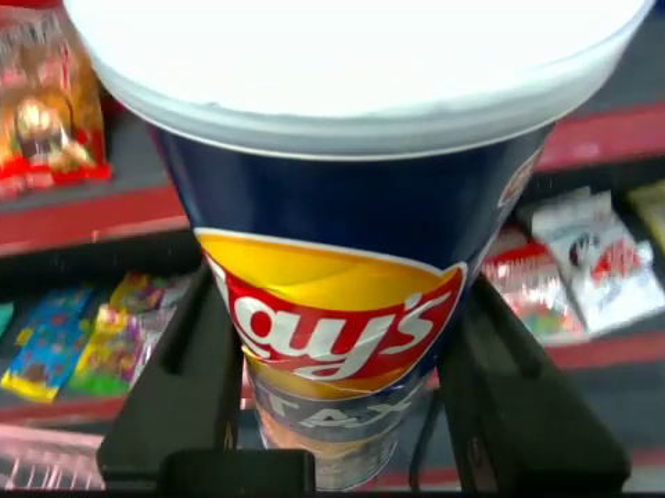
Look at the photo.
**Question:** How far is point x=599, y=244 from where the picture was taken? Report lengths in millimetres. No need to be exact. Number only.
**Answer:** 754

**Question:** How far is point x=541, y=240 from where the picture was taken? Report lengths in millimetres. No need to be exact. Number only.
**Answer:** 775

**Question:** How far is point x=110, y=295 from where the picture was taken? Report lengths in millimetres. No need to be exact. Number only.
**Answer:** 857

